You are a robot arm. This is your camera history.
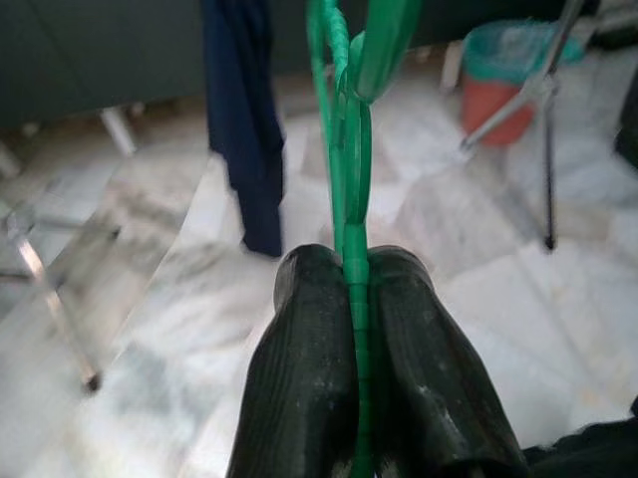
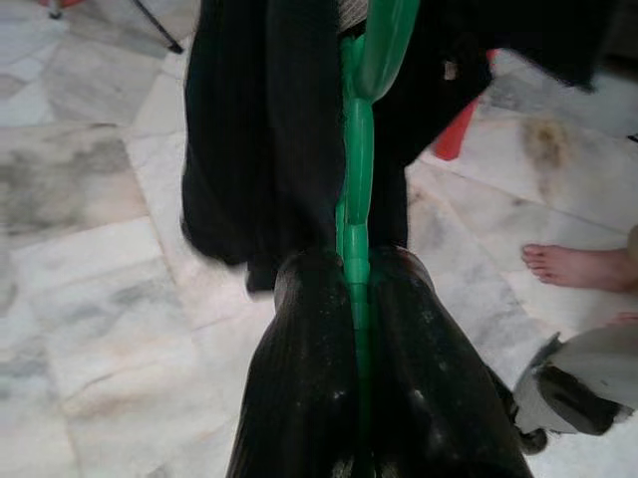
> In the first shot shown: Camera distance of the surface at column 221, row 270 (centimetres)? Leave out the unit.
99.8
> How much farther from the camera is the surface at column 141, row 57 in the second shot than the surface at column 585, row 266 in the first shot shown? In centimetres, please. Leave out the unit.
19.6
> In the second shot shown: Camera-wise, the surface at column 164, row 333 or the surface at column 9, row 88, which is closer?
surface at column 164, row 333
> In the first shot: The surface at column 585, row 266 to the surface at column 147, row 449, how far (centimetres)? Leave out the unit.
100.3
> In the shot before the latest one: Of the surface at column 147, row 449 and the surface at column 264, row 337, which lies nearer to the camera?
surface at column 264, row 337
